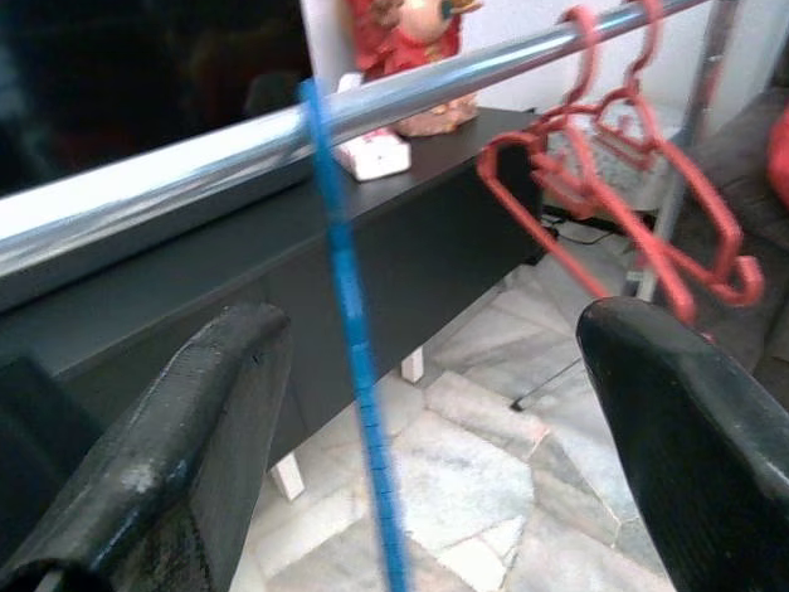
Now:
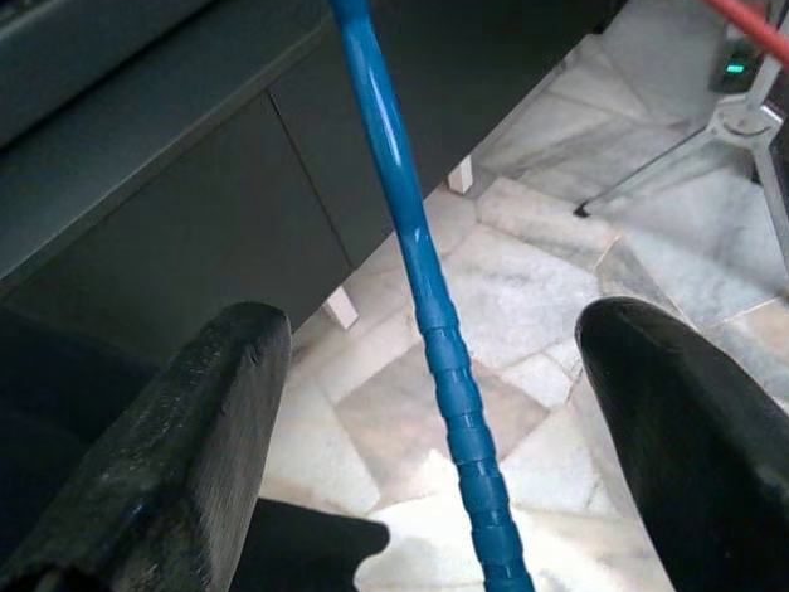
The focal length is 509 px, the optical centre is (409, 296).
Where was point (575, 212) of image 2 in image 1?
[511, 406]
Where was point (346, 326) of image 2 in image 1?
[291, 498]
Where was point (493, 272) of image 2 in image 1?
[436, 455]
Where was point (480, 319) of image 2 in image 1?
[420, 499]
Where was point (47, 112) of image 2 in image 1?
[81, 276]
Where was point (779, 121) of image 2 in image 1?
hidden
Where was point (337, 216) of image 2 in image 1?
[301, 384]
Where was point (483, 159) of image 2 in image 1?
[434, 354]
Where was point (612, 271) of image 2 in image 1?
[543, 462]
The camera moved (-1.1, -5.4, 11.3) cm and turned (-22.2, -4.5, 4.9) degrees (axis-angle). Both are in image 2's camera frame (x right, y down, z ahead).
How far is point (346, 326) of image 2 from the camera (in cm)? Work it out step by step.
Same point in image 1: (291, 498)
Lens distortion: small
With the camera's turn undone = (291, 498) rotated by (22.2, 4.5, -4.9) degrees = (348, 297)
Disparity in y = 297 - 326 = -29 px
Pixels from centre = 297 - 296 = 1 px
Depth = (focal length * move down - pixels from centre * move ahead) / disparity = (509 * (-5.4) - 1 * 11.3) / (-29) = (-2748.6 - 11.3) / (-29) = -2759.9 / (-29) = 95.2 cm
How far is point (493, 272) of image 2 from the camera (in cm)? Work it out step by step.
Same point in image 1: (436, 455)
Lens distortion: small
With the camera's turn undone = (436, 455) rotated by (22.2, 4.5, -4.9) degrees = (480, 249)
Disparity in y = 249 - 272 = -23 px
Pixels from centre = 249 - 296 = -47 px
Depth = (focal length * move down - pixels from centre * move ahead) / disparity = (509 * (-5.4) - (-47) * 11.3) / (-23) = (-2748.6 - (-531.1)) / (-23) = -2217.5 / (-23) = 96.4 cm
